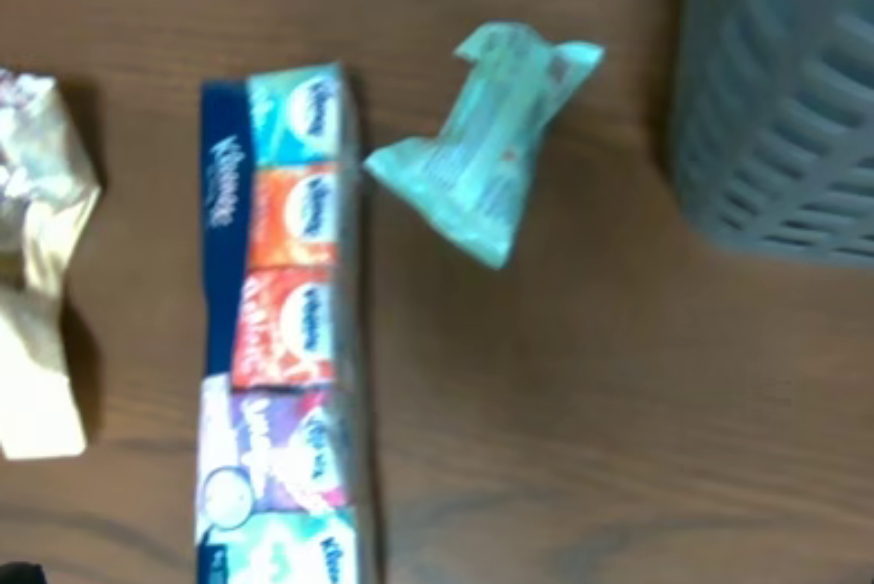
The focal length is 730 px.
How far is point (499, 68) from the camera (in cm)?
36.4
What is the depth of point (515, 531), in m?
0.359
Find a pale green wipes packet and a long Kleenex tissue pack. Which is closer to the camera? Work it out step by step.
Pale green wipes packet: pixel (461, 173), depth ≈ 36.2 cm
Long Kleenex tissue pack: pixel (287, 580), depth ≈ 31.1 cm
Compare the depths: 31.1 < 36.2
Closer to the camera: long Kleenex tissue pack
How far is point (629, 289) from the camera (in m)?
0.378
